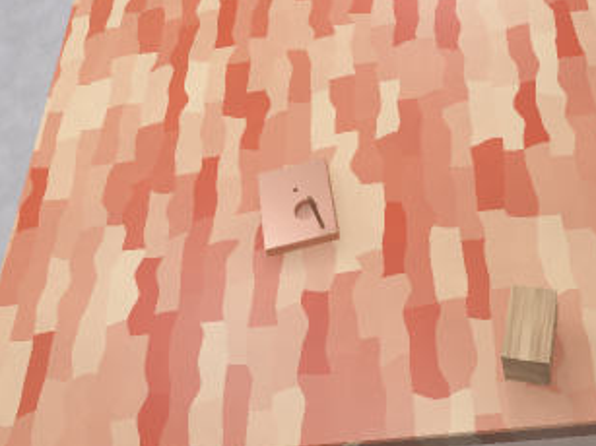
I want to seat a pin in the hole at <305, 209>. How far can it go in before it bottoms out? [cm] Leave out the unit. 0.9
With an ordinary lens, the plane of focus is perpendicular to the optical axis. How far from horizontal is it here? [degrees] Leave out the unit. 36
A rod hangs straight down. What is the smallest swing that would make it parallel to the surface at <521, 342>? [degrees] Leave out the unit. 90
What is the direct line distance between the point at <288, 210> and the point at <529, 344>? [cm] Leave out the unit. 26.7
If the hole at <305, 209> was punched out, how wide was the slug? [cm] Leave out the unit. 2.3
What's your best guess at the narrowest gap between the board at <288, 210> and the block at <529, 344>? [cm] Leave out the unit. 17.3
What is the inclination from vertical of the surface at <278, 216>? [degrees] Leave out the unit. 90
